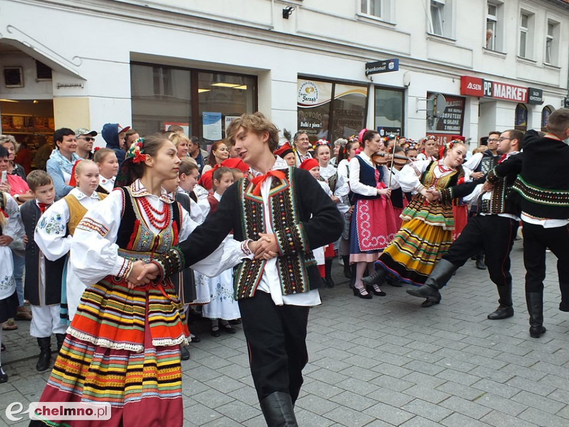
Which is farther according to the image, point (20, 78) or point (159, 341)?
point (20, 78)

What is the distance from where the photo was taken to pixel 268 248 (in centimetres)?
282

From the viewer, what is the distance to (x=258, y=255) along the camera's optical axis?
286cm

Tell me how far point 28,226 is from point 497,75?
17.4 m

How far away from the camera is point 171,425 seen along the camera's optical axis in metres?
2.58

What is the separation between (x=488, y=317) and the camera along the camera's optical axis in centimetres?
575

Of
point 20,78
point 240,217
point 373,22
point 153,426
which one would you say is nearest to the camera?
point 153,426

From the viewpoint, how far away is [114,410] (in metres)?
2.58

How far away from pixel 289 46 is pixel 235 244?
31.2 feet

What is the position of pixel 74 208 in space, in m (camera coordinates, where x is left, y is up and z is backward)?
(1.70, 0.04, -4.31)

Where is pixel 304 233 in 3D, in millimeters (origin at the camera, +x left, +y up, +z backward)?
(-107, -105, -2824)

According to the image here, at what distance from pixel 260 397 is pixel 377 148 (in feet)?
15.0

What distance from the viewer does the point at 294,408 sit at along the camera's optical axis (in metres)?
3.71

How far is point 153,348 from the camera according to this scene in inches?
105

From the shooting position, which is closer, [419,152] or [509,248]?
[509,248]

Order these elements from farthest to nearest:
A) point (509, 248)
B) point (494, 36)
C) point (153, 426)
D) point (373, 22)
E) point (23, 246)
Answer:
point (494, 36) > point (373, 22) > point (509, 248) > point (23, 246) > point (153, 426)

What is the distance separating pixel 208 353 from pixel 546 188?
11.4 feet

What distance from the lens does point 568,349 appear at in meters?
4.82

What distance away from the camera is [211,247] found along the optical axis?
2934mm

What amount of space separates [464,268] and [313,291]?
6.29 metres

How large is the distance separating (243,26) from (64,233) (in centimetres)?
755

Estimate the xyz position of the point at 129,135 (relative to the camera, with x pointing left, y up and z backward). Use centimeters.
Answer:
(196, 98, -672)
